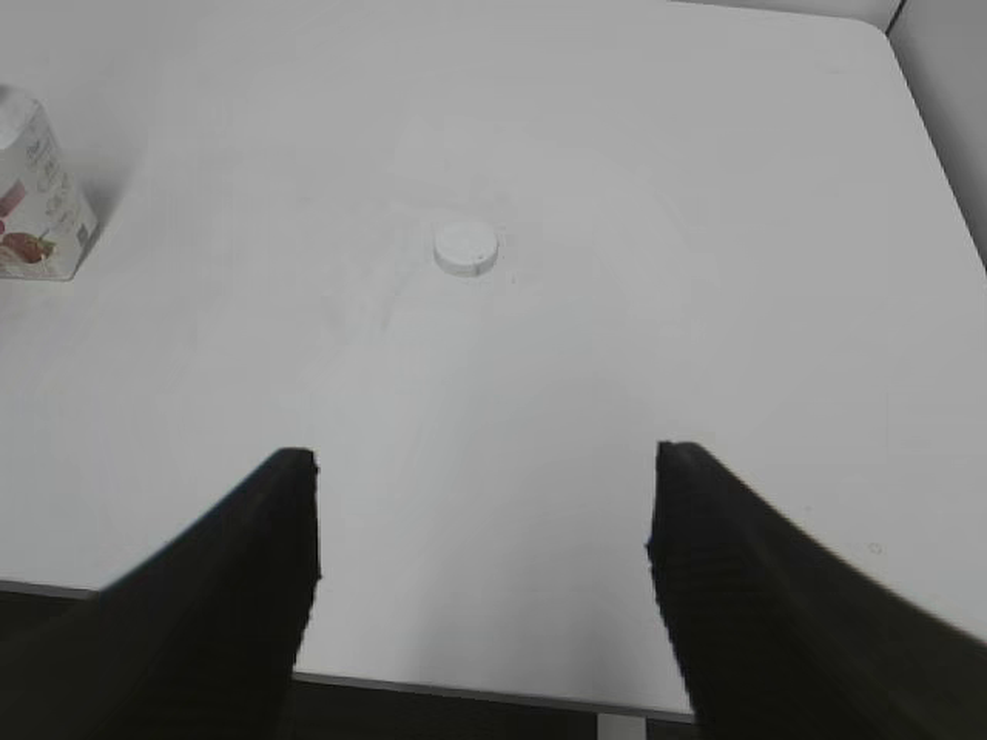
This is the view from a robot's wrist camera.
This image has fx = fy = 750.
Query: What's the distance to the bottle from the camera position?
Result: 41.2 centimeters
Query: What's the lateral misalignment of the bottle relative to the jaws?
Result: left 23.4 centimeters
